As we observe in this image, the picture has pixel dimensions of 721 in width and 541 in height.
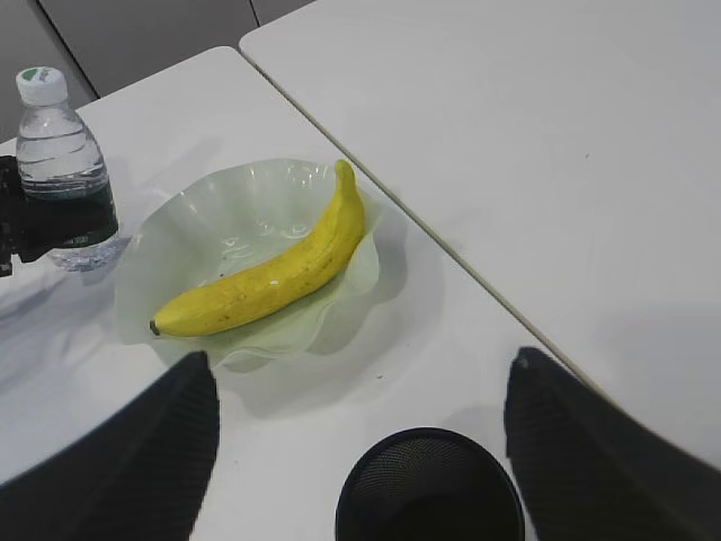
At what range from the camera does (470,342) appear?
42.2 centimetres

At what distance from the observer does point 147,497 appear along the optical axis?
0.09 meters

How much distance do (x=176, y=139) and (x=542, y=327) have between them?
0.48 m

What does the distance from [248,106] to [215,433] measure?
2.043 ft

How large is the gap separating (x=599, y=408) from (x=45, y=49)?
134.3 cm

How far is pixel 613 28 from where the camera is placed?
66.2 cm

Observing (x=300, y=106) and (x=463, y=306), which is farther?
(x=300, y=106)

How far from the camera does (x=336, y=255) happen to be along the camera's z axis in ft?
1.50

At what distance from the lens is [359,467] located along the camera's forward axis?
269 mm

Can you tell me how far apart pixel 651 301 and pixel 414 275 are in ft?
0.60

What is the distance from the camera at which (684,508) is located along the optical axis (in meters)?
0.06

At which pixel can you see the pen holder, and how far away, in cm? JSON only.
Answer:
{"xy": [428, 490], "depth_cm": 32.5}

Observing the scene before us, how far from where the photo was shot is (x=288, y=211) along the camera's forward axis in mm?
522

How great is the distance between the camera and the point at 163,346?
1.417 ft

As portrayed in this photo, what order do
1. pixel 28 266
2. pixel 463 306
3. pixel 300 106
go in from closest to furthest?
pixel 463 306
pixel 28 266
pixel 300 106

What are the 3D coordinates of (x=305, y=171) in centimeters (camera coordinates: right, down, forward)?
(-5.3, -7.1, 50.9)

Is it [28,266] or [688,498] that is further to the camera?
[28,266]

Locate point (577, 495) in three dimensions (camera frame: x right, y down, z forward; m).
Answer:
(0.033, 0.038, 0.086)
